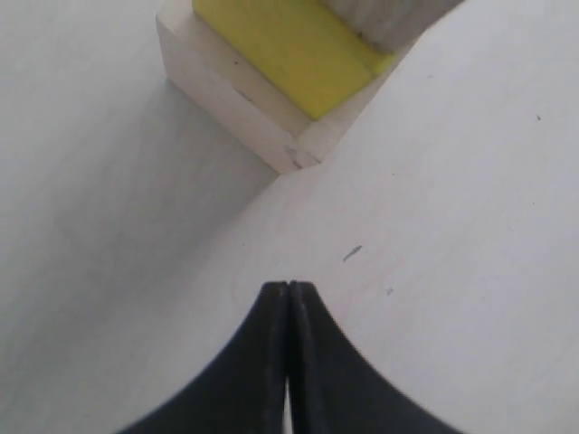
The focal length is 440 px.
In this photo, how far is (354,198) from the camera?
0.853 ft

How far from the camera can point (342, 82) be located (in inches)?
5.41

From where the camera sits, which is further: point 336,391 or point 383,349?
point 383,349

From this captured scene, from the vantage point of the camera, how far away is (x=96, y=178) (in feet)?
0.749

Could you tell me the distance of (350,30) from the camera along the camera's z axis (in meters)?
0.116

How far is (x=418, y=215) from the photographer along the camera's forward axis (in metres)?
0.269

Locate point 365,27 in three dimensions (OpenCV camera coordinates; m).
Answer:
(0.019, -0.042, 0.110)

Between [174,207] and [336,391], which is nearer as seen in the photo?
[336,391]

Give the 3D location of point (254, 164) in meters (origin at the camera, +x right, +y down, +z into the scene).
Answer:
(-0.018, -0.018, 0.247)

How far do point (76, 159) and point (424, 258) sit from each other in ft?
0.663

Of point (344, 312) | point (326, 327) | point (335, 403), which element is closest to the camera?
point (335, 403)

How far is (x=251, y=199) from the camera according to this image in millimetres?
246

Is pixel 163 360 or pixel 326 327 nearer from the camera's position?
pixel 326 327

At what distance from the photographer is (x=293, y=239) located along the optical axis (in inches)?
9.90

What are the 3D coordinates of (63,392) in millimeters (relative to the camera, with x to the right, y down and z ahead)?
(-112, 98, 225)

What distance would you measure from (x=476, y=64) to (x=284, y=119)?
169mm

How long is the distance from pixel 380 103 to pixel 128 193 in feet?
0.495

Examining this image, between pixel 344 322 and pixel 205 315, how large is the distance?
7.9 cm

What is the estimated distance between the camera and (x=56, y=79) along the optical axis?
0.224 meters

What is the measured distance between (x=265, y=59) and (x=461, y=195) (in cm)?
17.2

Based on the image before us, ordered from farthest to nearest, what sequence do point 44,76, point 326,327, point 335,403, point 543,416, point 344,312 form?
point 543,416
point 344,312
point 44,76
point 326,327
point 335,403

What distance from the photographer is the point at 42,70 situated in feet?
0.731

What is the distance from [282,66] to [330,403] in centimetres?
11.7
